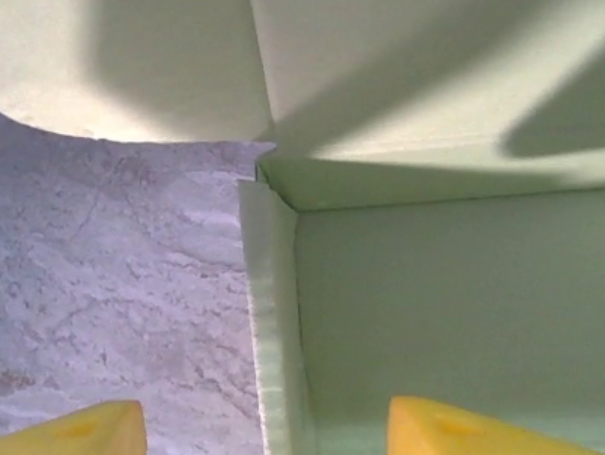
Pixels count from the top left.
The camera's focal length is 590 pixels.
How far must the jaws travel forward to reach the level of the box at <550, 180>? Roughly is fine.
5 centimetres.
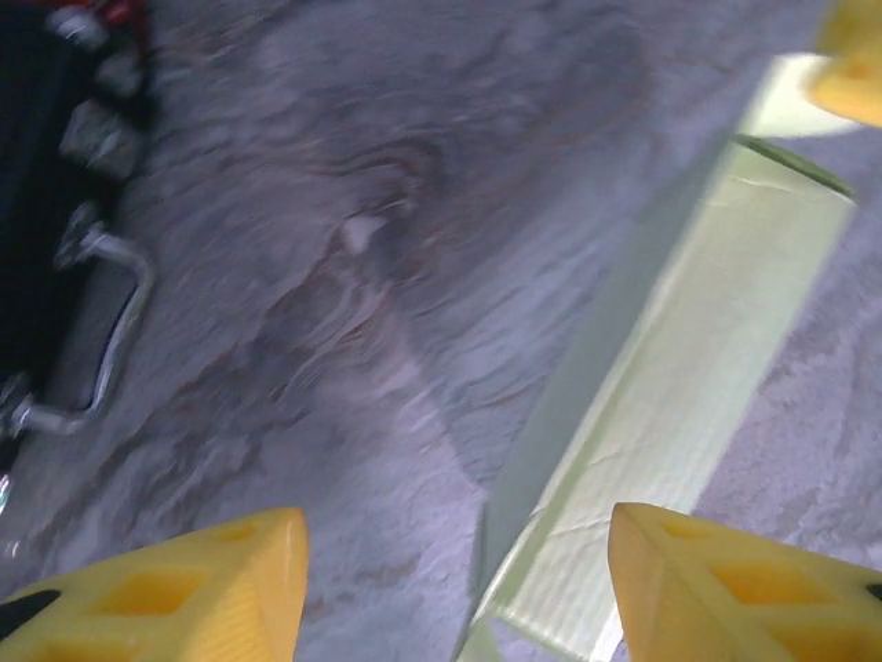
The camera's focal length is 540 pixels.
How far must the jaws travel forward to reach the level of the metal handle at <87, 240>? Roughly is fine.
20 centimetres.
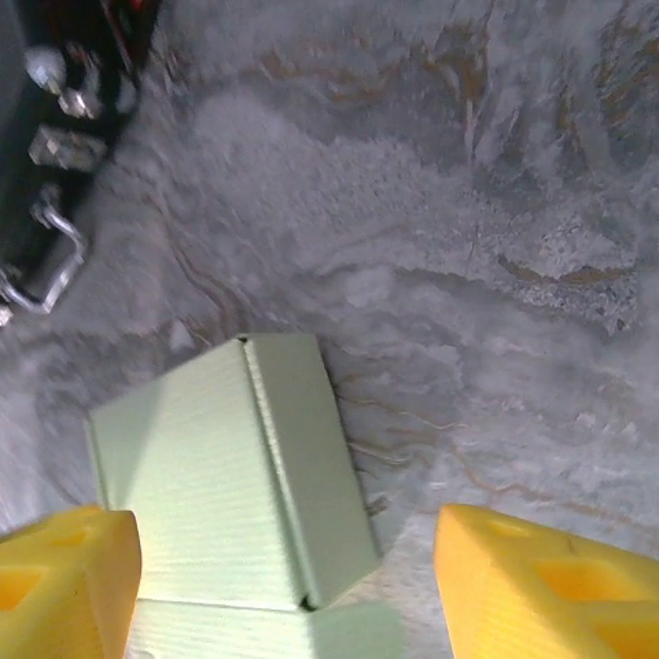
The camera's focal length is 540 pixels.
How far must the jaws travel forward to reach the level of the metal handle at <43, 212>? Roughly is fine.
30 centimetres.
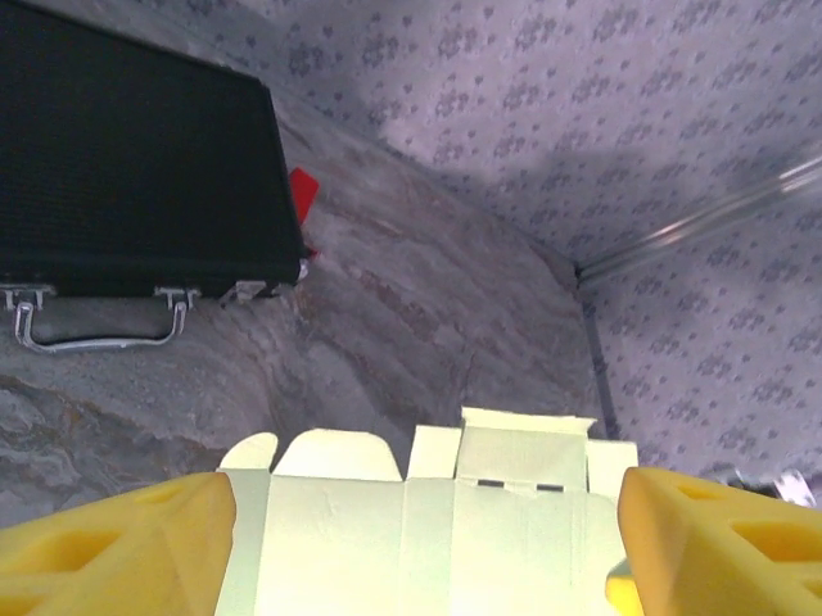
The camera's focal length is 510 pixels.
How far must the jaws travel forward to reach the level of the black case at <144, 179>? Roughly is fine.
29 centimetres.
